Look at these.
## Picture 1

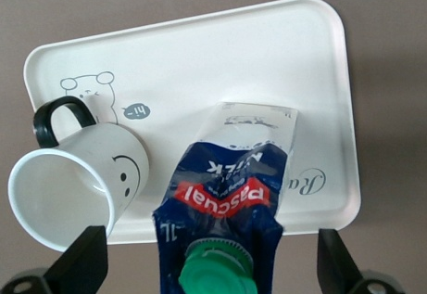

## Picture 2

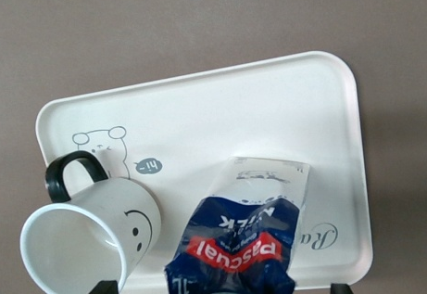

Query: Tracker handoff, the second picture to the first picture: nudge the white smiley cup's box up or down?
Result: Up
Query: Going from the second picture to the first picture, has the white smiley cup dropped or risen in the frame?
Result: Risen
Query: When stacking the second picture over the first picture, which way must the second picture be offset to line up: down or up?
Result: Up
